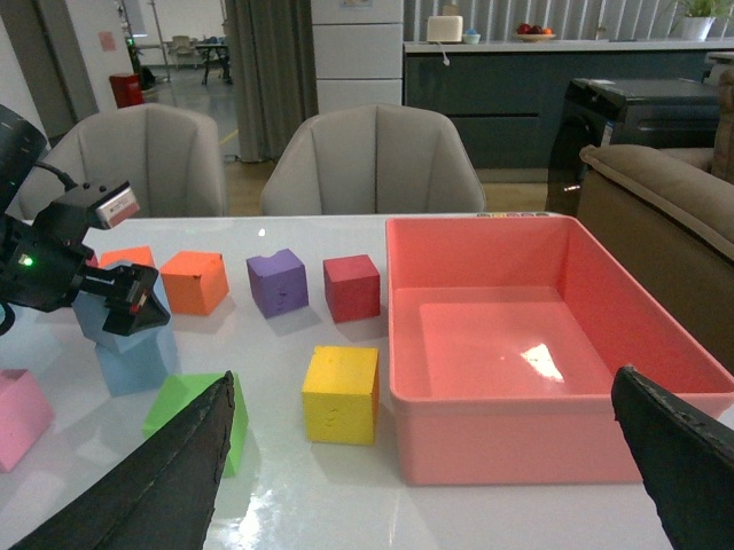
### does the pink bin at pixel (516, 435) fall within 20 inches of gripper tips
Answer yes or no.
yes

